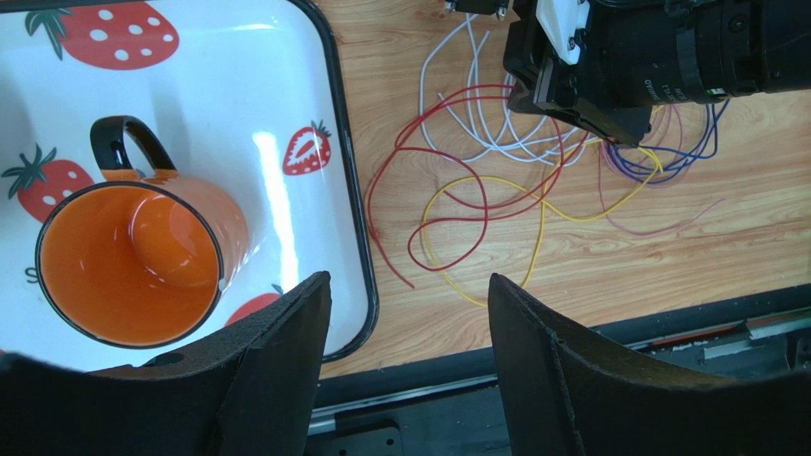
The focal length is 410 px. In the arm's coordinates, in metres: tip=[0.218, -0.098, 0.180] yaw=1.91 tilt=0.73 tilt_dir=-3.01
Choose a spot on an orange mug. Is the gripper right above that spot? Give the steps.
Orange mug: pixel (124, 256)
Going straight down, the gripper lands at: (368, 219)
Error right in the image ≈ -0.161 m
Error up in the image ≈ -0.018 m
Image right, in the arm's axes = (cos(yaw), sin(yaw)) = (cos(1.91), sin(1.91)) = (-0.333, 0.943)
Image up, in the arm's axes = (-sin(yaw), cos(yaw)) = (-0.943, -0.333)
Move = error right · image right + error up · image up = -0.161 · (-0.333, 0.943) + (-0.018) · (-0.943, -0.333) = (0.071, -0.146) m
Goal = tip + move = (0.218, -0.098) + (0.071, -0.146) = (0.289, -0.244) m
Distance to move = √(0.071² + (-0.146)²) = 0.162 m
Lined up (within 0.02 m)? 0.162 ≥ 0.02, so no
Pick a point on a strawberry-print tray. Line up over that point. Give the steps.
Strawberry-print tray: pixel (286, 85)
Going straight down, the gripper lands at: (368, 219)
Error right in the image ≈ -0.057 m
Error up in the image ≈ 0.096 m
Image right, in the arm's axes = (cos(yaw), sin(yaw)) = (cos(1.91), sin(1.91)) = (-0.333, 0.943)
Image up, in the arm's axes = (-sin(yaw), cos(yaw)) = (-0.943, -0.333)
Move = error right · image right + error up · image up = -0.057 · (-0.333, 0.943) + 0.096 · (-0.943, -0.333) = (-0.072, -0.086) m
Goal = tip + move = (0.218, -0.098) + (-0.072, -0.086) = (0.146, -0.184) m
Distance to move = √((-0.072)² + (-0.086)²) = 0.112 m
Lined up before moving (within 0.02 m)? 0.112 ≥ 0.02, so no
